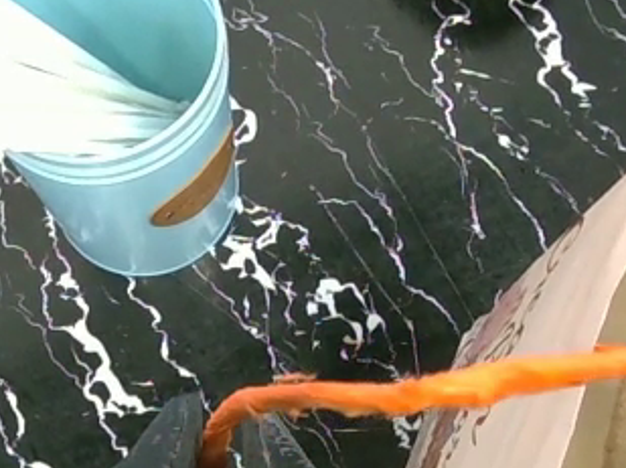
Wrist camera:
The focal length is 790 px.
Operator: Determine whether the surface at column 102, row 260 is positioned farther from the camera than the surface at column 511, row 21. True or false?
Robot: false
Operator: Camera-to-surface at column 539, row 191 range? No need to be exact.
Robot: 464 millimeters
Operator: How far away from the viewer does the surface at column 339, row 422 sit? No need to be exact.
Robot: 416 millimeters
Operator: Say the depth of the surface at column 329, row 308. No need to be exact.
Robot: 435 millimeters
